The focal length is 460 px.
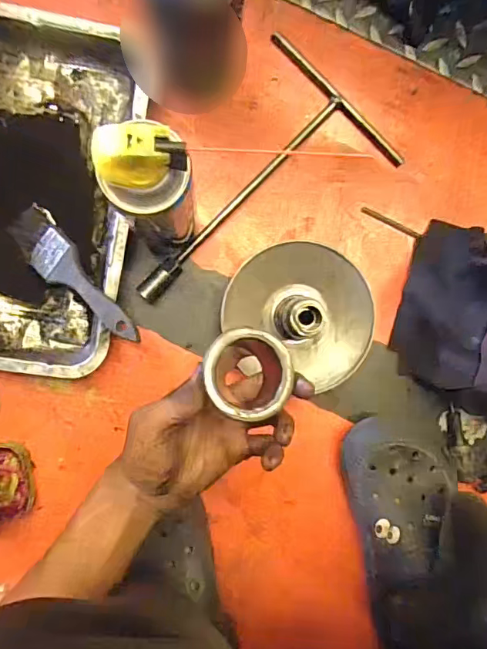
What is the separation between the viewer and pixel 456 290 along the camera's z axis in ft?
1.615

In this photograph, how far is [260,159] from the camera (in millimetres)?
507

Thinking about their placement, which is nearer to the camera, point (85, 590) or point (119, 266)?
point (85, 590)

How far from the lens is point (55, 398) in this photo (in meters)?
0.508

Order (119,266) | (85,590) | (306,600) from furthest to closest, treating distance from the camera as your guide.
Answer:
(306,600)
(119,266)
(85,590)

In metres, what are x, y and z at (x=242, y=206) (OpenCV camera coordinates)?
(-0.001, -0.130, 0.512)

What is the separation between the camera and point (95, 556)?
0.318 m

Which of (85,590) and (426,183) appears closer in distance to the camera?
(85,590)

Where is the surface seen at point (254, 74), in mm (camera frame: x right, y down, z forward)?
(12, -268, 499)

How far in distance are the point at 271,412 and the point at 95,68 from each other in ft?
1.344

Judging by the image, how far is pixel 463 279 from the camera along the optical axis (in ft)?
1.602

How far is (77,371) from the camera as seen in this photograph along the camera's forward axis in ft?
1.526

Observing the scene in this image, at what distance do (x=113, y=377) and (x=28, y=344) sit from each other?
0.309ft

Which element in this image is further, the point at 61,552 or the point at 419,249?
the point at 419,249

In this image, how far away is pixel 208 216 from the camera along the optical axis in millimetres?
509

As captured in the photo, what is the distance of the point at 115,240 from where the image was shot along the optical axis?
46.3 cm

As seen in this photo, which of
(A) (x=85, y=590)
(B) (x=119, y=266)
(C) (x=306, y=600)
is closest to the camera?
(A) (x=85, y=590)

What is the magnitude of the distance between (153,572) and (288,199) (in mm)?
410

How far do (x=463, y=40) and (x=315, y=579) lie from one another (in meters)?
0.613

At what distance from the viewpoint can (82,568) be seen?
12.36 inches

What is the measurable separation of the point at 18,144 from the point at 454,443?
568 mm

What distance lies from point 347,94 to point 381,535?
0.460 meters

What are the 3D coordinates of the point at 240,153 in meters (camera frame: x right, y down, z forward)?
(-0.004, -0.186, 0.506)
